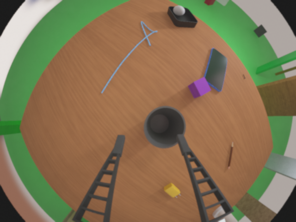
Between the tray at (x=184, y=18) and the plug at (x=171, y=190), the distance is 571 millimeters.
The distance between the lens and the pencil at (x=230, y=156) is 238 millimeters.
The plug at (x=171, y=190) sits 217 millimeters from the camera.
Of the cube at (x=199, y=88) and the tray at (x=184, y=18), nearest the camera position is the cube.
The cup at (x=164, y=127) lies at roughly 238 millimeters from the camera.
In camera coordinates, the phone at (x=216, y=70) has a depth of 243 millimeters.
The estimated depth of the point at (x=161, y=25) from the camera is 253 millimeters.
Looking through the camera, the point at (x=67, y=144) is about 234 millimeters away.
